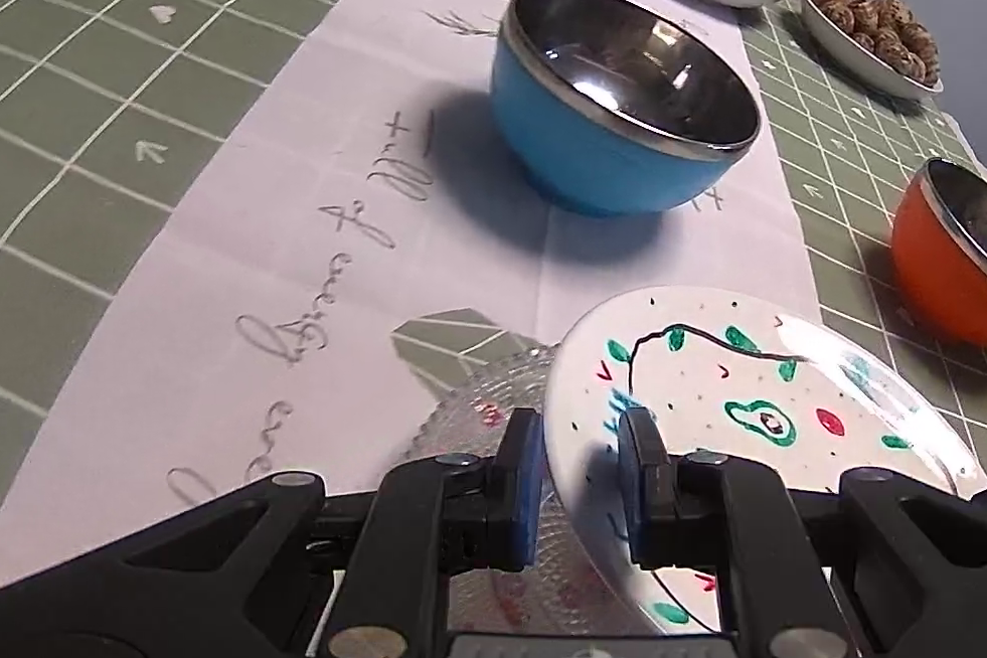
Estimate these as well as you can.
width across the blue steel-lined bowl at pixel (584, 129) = 11.1 centimetres
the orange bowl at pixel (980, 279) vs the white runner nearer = the white runner
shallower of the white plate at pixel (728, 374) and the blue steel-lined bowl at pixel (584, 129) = the white plate
